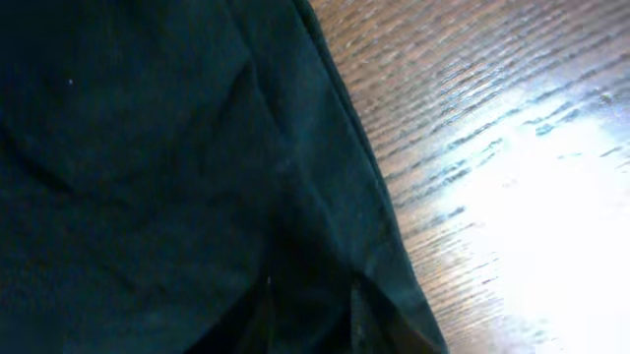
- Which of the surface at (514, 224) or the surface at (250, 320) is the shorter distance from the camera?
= surface at (250, 320)
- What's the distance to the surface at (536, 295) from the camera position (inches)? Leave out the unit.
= 4.0
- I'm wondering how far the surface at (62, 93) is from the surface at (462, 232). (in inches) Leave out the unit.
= 4.9
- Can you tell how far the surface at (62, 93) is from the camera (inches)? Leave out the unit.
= 3.6
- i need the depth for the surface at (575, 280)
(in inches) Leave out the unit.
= 3.9
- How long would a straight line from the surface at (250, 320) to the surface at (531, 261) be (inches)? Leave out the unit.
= 3.4
